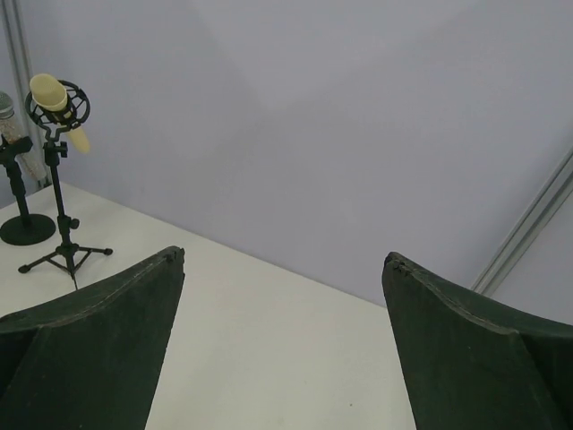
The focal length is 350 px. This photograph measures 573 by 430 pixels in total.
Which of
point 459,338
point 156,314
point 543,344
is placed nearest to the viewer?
point 543,344

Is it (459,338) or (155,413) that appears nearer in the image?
(459,338)

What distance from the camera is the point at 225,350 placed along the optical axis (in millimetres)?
691

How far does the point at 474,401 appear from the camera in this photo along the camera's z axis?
0.076 metres

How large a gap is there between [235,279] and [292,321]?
0.573ft

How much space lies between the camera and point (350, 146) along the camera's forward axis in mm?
722

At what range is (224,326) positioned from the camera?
0.735 meters

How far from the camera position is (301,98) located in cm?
70.6

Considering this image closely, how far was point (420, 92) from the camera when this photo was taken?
2.081 feet

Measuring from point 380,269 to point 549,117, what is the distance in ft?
1.471

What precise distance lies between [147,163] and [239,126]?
293 mm

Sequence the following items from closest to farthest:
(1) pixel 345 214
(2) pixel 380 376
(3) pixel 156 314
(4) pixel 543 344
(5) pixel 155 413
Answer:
(4) pixel 543 344
(3) pixel 156 314
(5) pixel 155 413
(2) pixel 380 376
(1) pixel 345 214

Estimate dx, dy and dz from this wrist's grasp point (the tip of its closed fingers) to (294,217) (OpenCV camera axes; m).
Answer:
(0.018, -0.012, 0.699)

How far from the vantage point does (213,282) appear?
0.831m

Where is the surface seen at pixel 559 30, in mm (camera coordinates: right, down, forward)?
(416, -283, 534)

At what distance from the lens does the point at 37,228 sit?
83.1cm

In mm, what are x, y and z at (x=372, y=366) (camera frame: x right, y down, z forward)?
(176, 319, 732)

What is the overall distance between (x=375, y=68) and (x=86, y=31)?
25.29 inches

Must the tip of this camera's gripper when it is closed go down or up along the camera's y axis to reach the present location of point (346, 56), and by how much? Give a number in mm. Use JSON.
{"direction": "up", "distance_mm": 309}

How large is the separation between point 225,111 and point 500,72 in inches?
20.85

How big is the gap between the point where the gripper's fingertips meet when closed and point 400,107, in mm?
593

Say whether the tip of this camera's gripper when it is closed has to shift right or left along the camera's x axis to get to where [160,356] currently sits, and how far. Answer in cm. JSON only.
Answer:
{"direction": "left", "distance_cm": 4.3}

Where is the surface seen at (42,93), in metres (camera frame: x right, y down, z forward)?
(-0.392, -0.193, 0.553)

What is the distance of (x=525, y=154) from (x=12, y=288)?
1.024m

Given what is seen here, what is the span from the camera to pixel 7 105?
668 millimetres

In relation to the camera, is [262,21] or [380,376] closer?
[262,21]

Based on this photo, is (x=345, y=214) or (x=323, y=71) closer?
(x=323, y=71)
